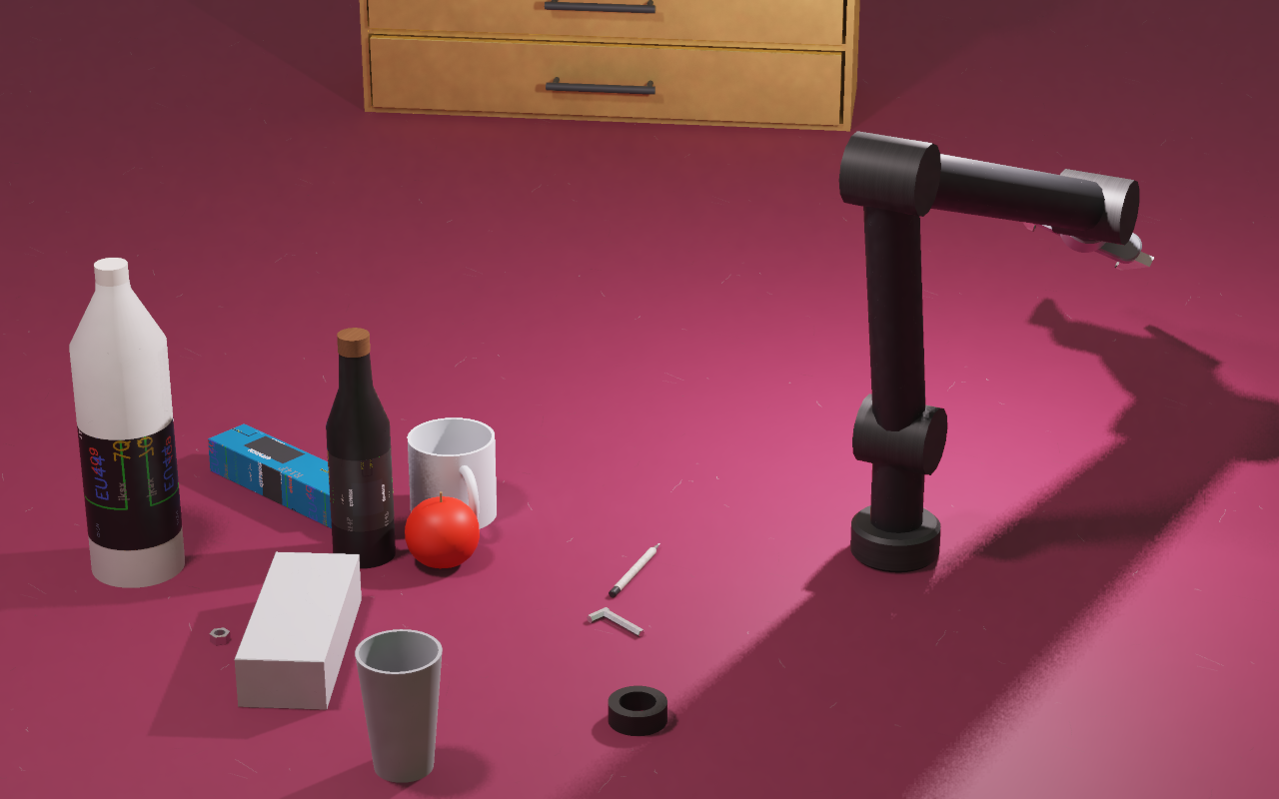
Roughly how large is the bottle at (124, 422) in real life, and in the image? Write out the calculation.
Actual size: about 31.9 cm
Edges: (110, 257), (139, 587)
Size in pixels = sqrt((139 - 110)^2 + (587 - 257)^2) = 331 px
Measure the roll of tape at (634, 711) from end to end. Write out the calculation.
Actual size: about 5.0 cm
Edges: (608, 711), (666, 711)
Size in pixels = 666 - 608 = 58 px
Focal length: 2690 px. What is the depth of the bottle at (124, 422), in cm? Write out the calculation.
Distance from the camera = focal length * actual size / size in pixels = 2690 * 31.9 / 331 = 259.2 cm
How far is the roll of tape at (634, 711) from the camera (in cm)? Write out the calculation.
Distance from the camera = focal length * actual size / size in pixels = 2690 * 5.0 / 58 = 231.9 cm
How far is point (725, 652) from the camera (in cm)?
241.7
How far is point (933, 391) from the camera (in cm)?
291.5
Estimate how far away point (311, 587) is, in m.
2.42
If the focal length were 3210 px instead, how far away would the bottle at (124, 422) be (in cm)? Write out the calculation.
Distance from the camera = focal length * actual size / size in pixels = 3210 * 31.9 / 331 = 309.4 cm
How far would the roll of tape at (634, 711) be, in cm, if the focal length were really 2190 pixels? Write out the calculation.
Distance from the camera = focal length * actual size / size in pixels = 2190 * 5.0 / 58 = 188.8 cm
